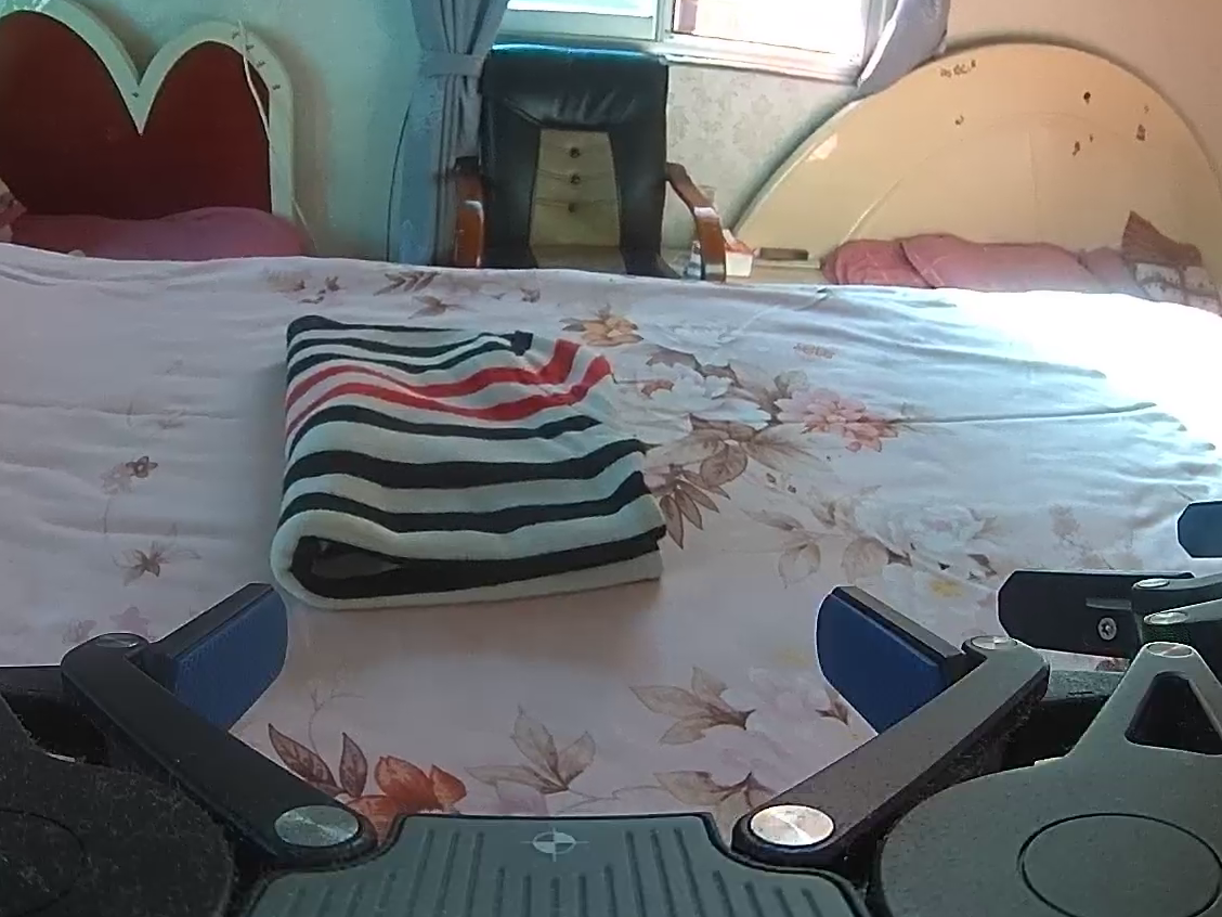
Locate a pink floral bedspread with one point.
(14, 429)
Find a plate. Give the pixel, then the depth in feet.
I don't see any plate in this image.
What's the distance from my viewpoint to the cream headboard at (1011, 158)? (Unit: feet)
6.5 ft
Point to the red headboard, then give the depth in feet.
(101, 115), 5.7 ft
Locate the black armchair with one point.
(572, 158)
